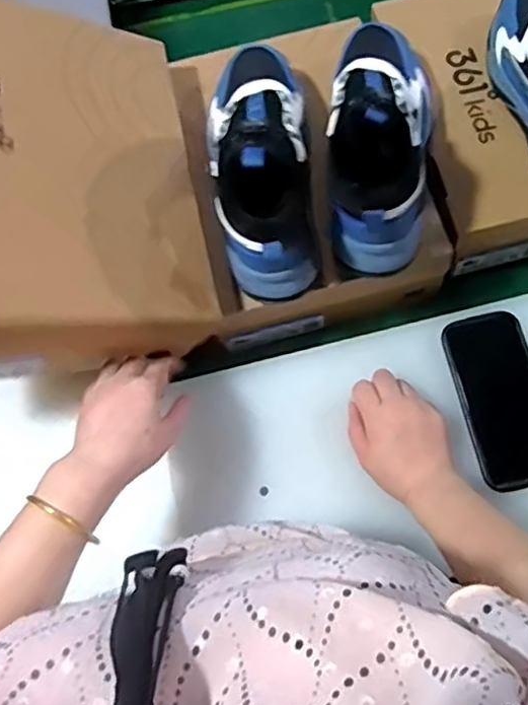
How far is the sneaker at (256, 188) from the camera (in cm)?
58.3
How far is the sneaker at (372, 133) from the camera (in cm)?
59.4
